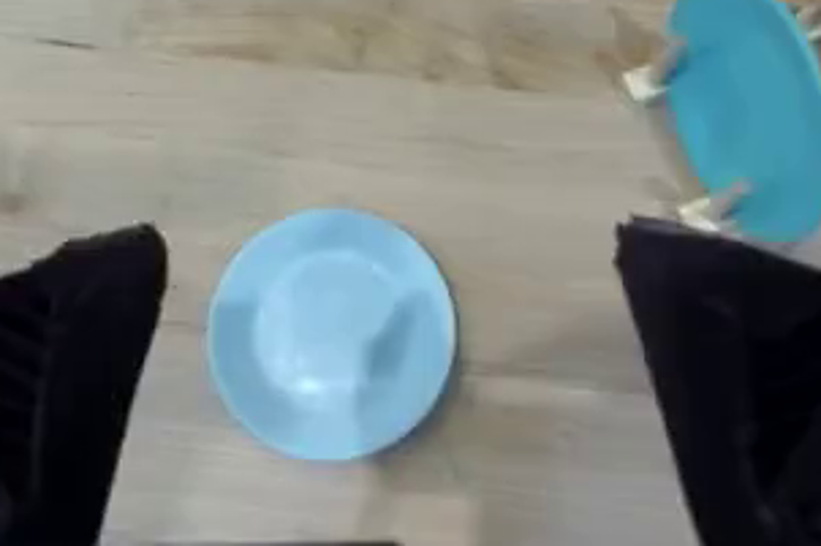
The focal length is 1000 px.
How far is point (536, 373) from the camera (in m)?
0.452
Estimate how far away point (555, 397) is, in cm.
44.9
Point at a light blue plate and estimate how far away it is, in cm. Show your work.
Location: (330, 332)
Opposite edges: (205, 335), (455, 335)
Span in pixels = 455 − 205 = 250 px
True span ≈ 11.6 cm
Depth = focal length × true span / span in pixels = 1000 × 11.6 / 250 = 46.4 cm
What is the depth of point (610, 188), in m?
0.466
